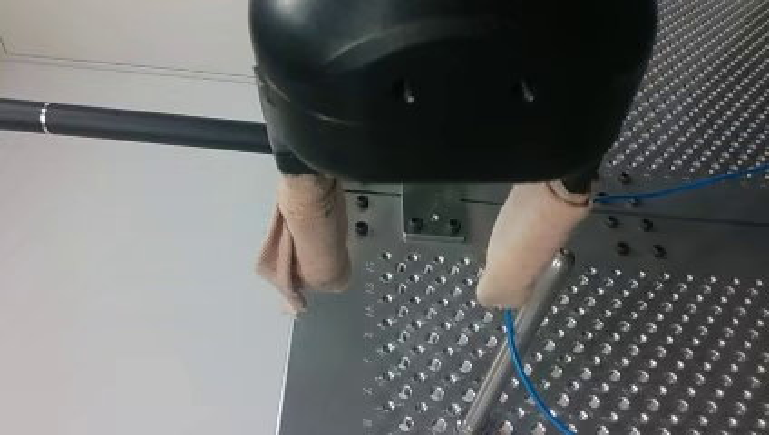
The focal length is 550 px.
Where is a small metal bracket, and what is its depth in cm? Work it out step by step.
Position in the image: (434, 211)
Edges: (401, 213), (467, 213)
Apparent size = 467 - 401 = 66 px
Real size ≈ 5.6 cm
Depth = focal length × real size / apparent size = 550 × 5.6 / 66 = 46.7 cm
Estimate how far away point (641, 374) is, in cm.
37.4
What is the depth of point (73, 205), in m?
1.31
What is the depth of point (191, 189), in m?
1.40
